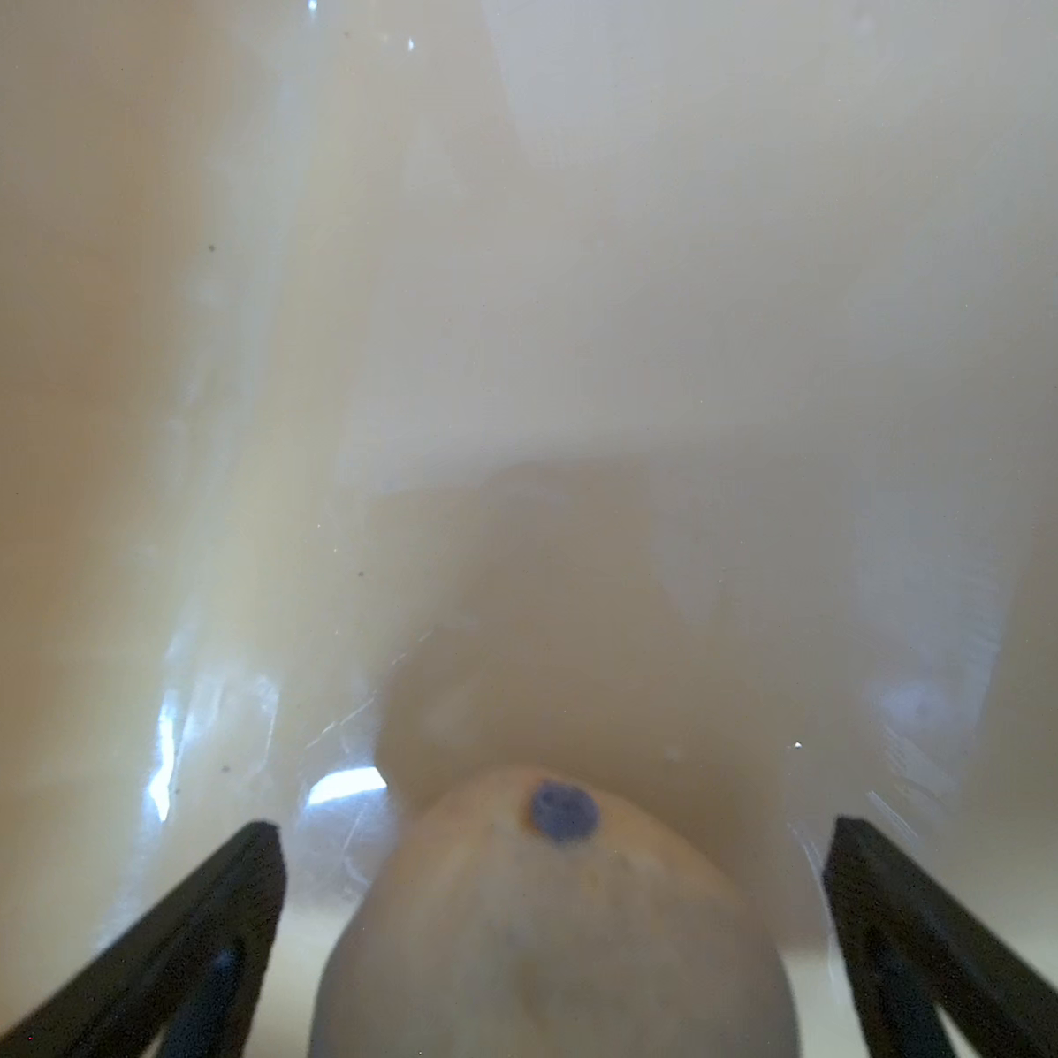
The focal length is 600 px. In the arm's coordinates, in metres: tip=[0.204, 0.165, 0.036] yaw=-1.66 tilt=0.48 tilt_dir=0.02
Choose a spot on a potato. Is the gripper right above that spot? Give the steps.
Potato: pixel (543, 946)
Spot straight below the gripper: (558, 866)
Gap right in the picture: about 0.000 m
Gap up in the picture: about 0.001 m
Picture right, in the arm's axes = (cos(yaw), sin(yaw)) = (cos(-1.66), sin(-1.66)) = (-0.089, -0.996)
Picture up, in the arm's axes = (-sin(yaw), cos(yaw)) = (0.996, -0.089)
Move = gap right * picture right + gap up * picture up = 0.000 * (-0.089, -0.996) + 0.001 * (0.996, -0.089) = (0.001, 0.000) m
New position = tip + move = (0.204, 0.165) + (0.001, 0.000) = (0.205, 0.165) m
Length of the move = sqrt(0.001^2 + 0.000^2) = 0.001 m
Lined up (within 0.02 m)? 0.001 < 0.02, so yes
